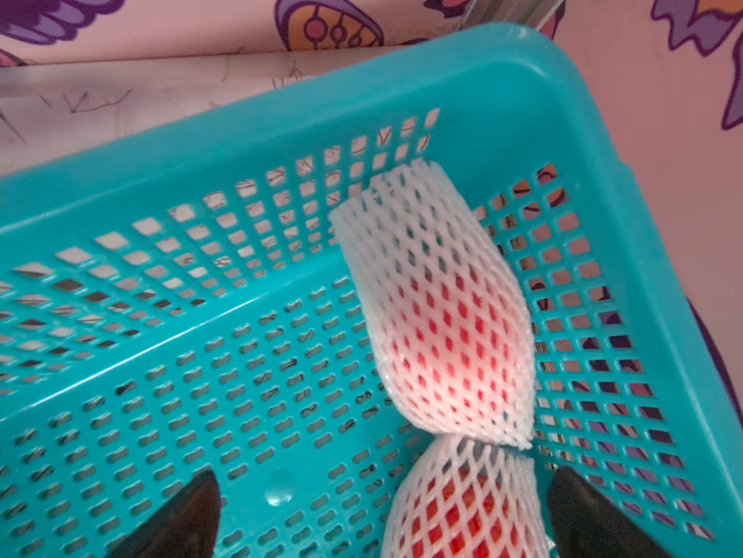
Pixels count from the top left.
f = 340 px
how far r the fingers from the teal basket at x=138, y=340
Answer in cm. Digits only. 14.7
